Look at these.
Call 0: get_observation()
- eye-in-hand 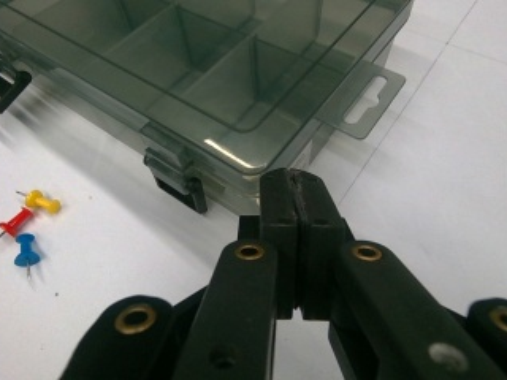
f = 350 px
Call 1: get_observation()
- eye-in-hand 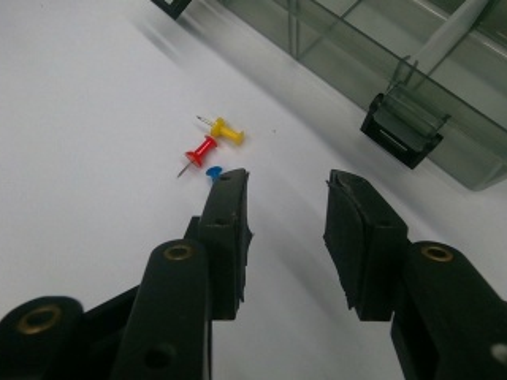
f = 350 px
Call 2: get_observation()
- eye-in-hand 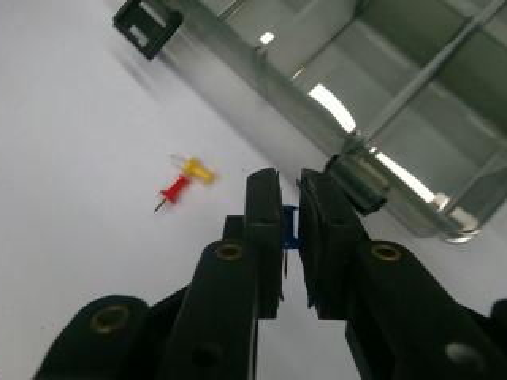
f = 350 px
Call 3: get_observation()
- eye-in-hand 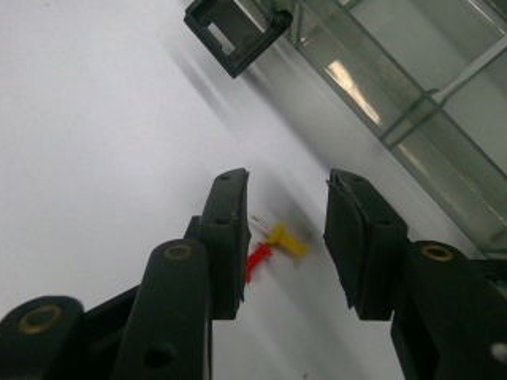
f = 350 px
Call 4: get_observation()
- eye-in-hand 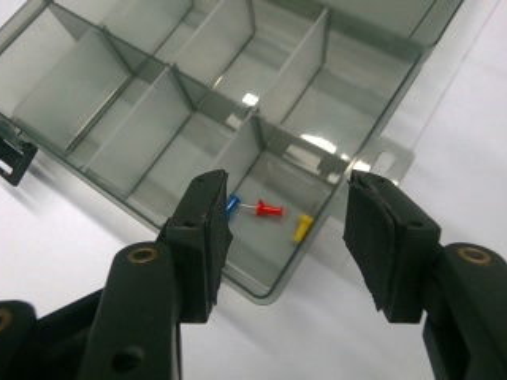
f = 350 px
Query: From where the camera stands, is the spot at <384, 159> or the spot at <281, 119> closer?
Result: the spot at <384, 159>
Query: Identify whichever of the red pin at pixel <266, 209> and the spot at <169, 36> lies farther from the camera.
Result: the spot at <169, 36>
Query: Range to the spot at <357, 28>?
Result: roughly 16.2 cm
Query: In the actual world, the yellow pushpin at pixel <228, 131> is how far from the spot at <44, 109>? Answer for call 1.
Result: roughly 9.4 cm
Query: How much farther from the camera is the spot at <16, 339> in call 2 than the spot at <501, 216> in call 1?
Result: 2.8 cm
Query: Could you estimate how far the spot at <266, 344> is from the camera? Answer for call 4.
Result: roughly 16.1 cm
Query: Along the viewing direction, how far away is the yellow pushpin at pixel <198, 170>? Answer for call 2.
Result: roughly 15.9 cm
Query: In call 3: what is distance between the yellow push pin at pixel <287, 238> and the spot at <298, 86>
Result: roughly 5.6 cm
